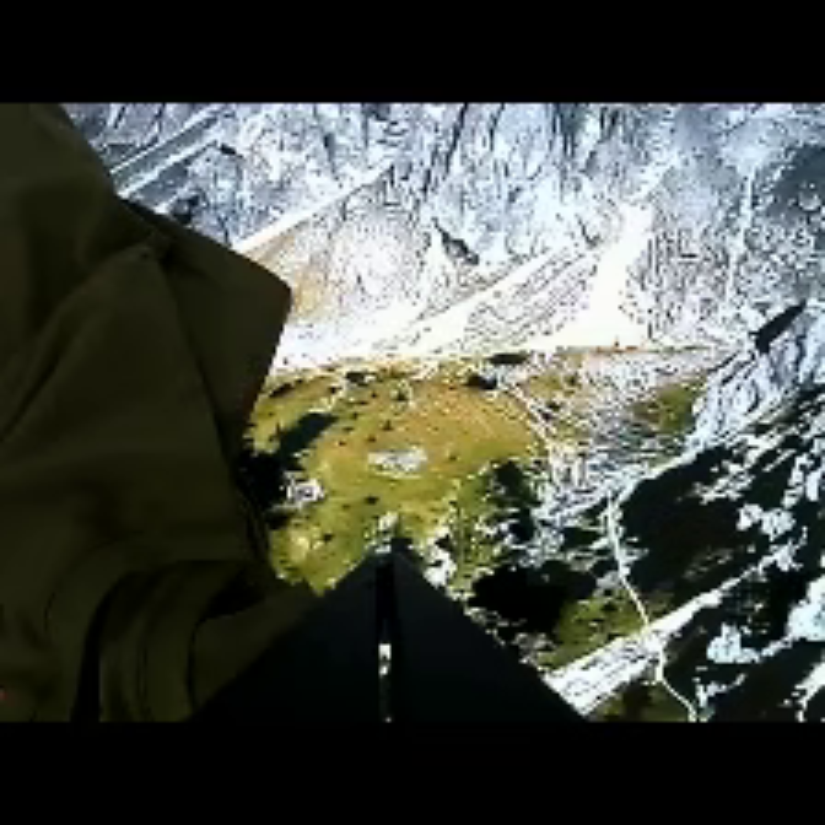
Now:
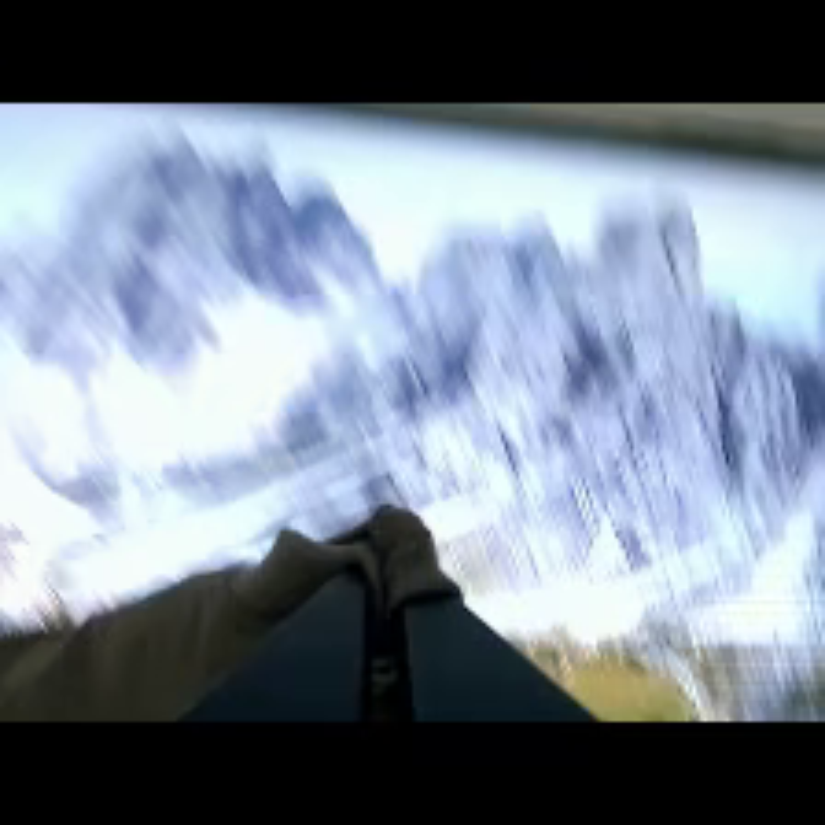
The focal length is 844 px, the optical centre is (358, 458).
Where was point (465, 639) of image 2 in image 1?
on the gripper
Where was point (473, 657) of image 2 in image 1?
on the gripper
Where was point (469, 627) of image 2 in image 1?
on the gripper
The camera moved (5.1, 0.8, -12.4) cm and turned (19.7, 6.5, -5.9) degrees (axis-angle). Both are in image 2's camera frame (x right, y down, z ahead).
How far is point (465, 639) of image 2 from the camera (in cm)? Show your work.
Match in image 1: it moves with the camera, so can't triangulate
Depth ≈ 12.6 cm
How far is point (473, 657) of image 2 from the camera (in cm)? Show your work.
Match in image 1: it moves with the camera, so can't triangulate
Depth ≈ 12.0 cm
